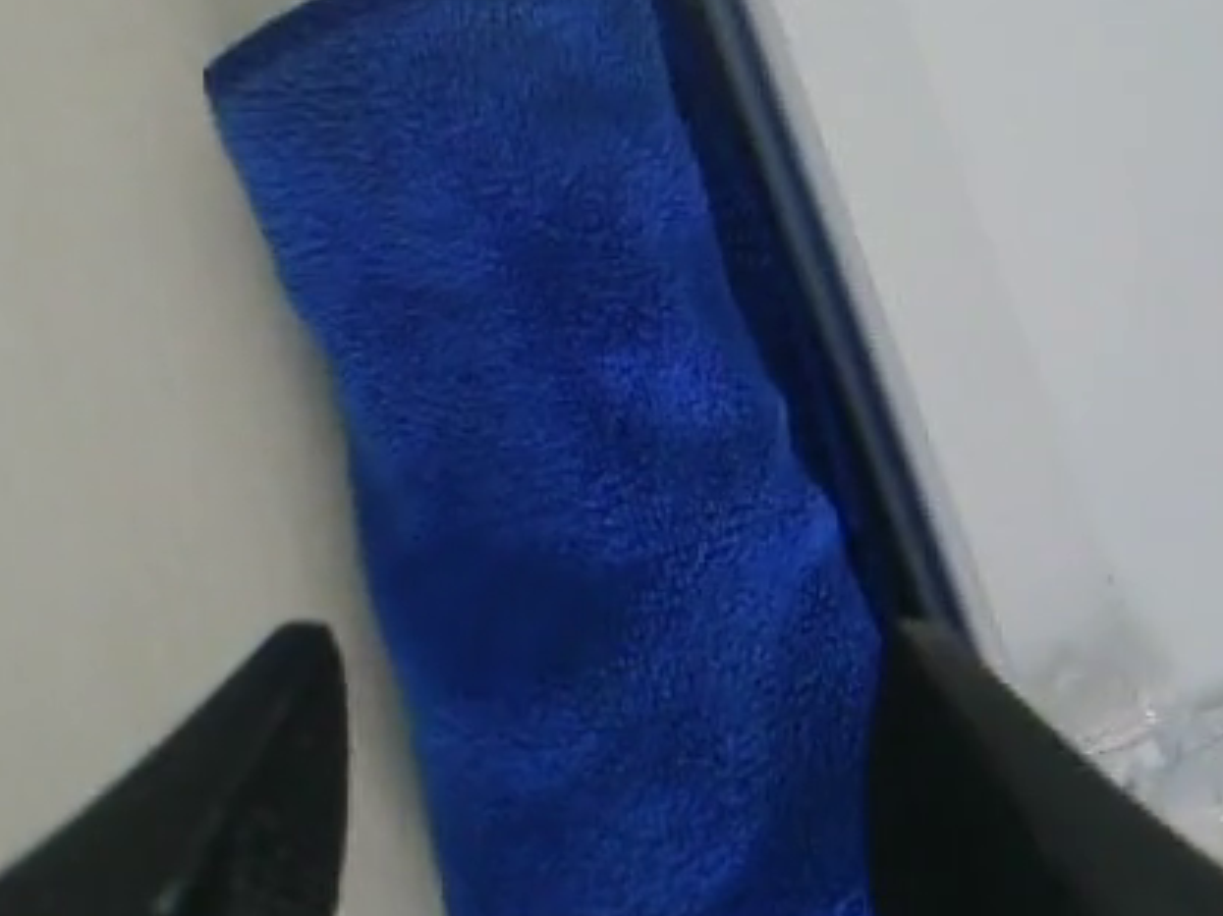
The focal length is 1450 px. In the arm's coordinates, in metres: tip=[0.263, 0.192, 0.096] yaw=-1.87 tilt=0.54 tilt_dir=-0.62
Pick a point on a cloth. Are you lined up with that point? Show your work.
Cloth: at (623, 614)
Where the gripper would land: (505, 667)
Gap right in the picture ≈ 0.014 m
Gap up in the picture ≈ 0.006 m
Picture right, in the arm's axes = (cos(yaw), sin(yaw)) = (cos(-1.87), sin(-1.87)) = (-0.295, -0.956)
Picture up, in the arm's axes = (-sin(yaw), cos(yaw)) = (0.956, -0.295)
Move = gap right × picture right + gap up × picture up = 0.014 × (-0.295, -0.956) + 0.006 × (0.956, -0.295) = (0.002, -0.015) m
Target = tip + move = (0.263, 0.192) + (0.002, -0.015) = (0.265, 0.177) m
Length of the move = √(0.002² + (-0.015)²) = 0.015 m
Lined up (within 0.02 m)? 0.015 < 0.02, so yes
